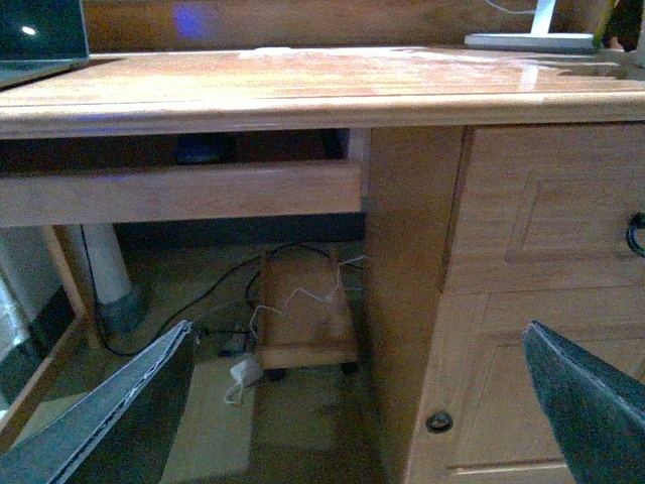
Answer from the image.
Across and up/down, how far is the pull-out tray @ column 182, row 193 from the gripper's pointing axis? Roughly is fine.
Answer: left 5 inches, down 3 inches
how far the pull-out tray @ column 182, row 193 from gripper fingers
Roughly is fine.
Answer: about 12 inches
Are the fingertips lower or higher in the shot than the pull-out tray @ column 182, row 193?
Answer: lower
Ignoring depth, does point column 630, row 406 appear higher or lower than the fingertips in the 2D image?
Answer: lower
